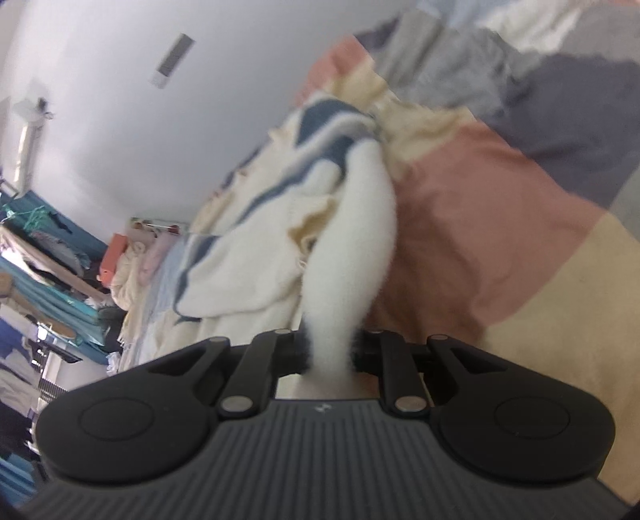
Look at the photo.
What depth does the camera see the spot at pixel <185, 167> at?
Answer:
1.74 m.
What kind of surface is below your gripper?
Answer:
A colourful patchwork-patterned cloth, like bedding
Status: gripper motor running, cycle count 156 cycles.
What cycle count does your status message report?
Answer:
The status message reports 156 cycles.
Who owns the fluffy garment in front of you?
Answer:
I can't tell who owns it from the photo.
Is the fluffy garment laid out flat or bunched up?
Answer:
It is bunched up.
